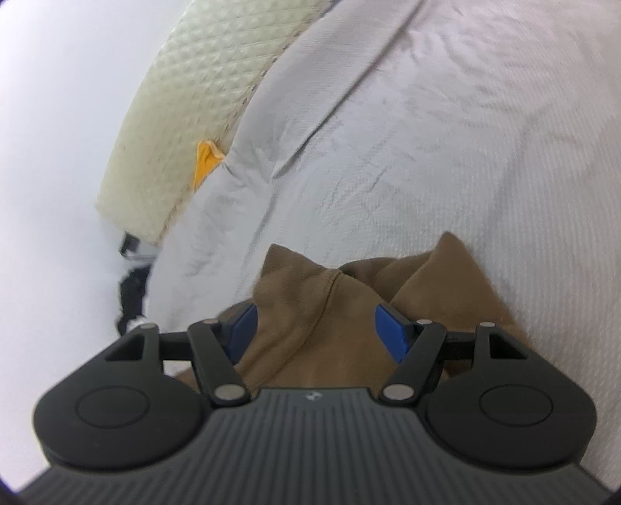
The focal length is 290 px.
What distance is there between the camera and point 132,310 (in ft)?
3.965

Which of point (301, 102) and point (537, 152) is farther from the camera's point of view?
point (301, 102)

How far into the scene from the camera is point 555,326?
13.4cm

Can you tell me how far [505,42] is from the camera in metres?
0.262

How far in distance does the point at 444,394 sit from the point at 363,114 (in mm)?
496

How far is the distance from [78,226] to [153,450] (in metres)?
1.634

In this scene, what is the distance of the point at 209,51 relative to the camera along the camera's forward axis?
0.740 meters

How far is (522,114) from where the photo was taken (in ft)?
0.712

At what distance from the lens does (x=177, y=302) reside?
2.737 ft

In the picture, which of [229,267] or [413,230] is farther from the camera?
[229,267]

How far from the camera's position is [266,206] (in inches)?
25.13

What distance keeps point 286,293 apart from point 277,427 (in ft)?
0.546

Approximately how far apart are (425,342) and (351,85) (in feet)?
1.872

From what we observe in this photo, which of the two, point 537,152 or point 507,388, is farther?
point 537,152

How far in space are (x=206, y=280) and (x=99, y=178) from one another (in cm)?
79.4

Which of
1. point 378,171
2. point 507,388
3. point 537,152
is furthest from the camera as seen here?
point 378,171

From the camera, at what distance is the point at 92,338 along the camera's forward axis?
1.098 metres

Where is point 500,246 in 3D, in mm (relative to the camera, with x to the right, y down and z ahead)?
(148, 6, 197)

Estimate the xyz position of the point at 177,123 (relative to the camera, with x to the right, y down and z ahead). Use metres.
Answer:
(-0.477, -0.403, 0.875)

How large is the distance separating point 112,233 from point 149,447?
1.523 metres

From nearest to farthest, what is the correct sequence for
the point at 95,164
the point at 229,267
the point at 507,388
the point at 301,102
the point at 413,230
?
the point at 507,388 → the point at 413,230 → the point at 301,102 → the point at 229,267 → the point at 95,164

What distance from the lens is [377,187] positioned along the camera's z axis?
1.197 ft

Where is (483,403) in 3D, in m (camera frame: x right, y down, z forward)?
(0.036, 0.035, 0.047)
